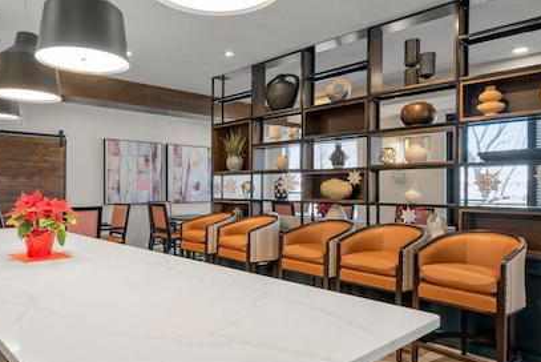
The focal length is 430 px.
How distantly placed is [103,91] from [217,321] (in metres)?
5.41

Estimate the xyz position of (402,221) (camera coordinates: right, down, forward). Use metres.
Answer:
(1.20, 0.38, 4.03)

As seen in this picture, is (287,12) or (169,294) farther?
(287,12)

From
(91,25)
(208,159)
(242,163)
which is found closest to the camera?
(91,25)

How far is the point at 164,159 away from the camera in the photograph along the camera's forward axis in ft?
26.6

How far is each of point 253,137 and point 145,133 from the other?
11.3ft

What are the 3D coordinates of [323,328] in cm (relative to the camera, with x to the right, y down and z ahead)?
(14, 40, 116)

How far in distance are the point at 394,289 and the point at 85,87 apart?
4.69 m

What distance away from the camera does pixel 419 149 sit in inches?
153

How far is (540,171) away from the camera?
3358mm

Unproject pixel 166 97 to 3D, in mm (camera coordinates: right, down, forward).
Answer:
(-1654, -1307, 6687)

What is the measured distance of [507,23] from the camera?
14.4 feet

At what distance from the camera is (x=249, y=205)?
17.4 ft

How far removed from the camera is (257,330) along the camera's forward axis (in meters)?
1.12

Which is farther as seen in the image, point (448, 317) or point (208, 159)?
point (208, 159)

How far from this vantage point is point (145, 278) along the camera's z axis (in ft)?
5.66

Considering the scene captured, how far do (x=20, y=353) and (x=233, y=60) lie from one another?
15.8 feet

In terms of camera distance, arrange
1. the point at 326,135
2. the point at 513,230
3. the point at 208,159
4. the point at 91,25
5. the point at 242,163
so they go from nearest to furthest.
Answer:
the point at 91,25 → the point at 513,230 → the point at 326,135 → the point at 242,163 → the point at 208,159

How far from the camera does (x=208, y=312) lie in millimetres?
1272

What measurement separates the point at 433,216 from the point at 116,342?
3.40m

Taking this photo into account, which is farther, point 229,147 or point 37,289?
point 229,147

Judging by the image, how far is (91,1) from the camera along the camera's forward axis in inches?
70.9

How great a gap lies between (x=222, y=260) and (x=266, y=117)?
72.7 inches
